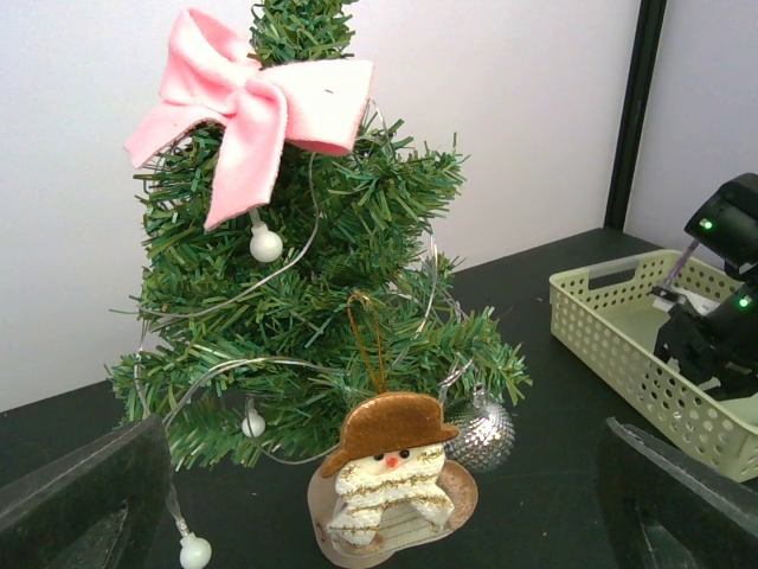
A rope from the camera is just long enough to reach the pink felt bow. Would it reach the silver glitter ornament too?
No
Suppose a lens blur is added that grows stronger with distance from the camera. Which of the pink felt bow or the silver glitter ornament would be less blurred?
The pink felt bow
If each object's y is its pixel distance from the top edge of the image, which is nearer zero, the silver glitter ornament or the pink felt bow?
The pink felt bow
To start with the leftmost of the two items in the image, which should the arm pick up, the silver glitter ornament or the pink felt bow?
The pink felt bow
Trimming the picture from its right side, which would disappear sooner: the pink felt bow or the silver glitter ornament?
The silver glitter ornament
